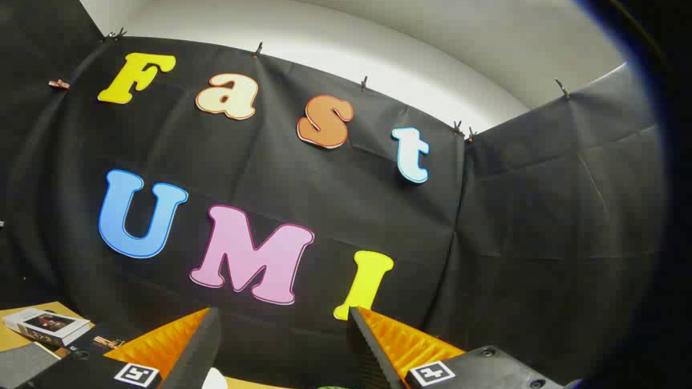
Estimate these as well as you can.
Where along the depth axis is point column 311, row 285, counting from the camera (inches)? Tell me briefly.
32.5in.
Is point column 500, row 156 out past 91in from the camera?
No
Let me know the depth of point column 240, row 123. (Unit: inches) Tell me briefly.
Close to 34.2in.
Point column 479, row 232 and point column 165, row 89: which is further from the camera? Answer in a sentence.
My answer is point column 479, row 232.
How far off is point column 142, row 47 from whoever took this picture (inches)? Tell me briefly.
About 30.1in.
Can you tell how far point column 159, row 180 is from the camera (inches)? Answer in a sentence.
It's 28.2in away.
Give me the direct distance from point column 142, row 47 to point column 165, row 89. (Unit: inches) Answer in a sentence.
My estimate is 15.6in.
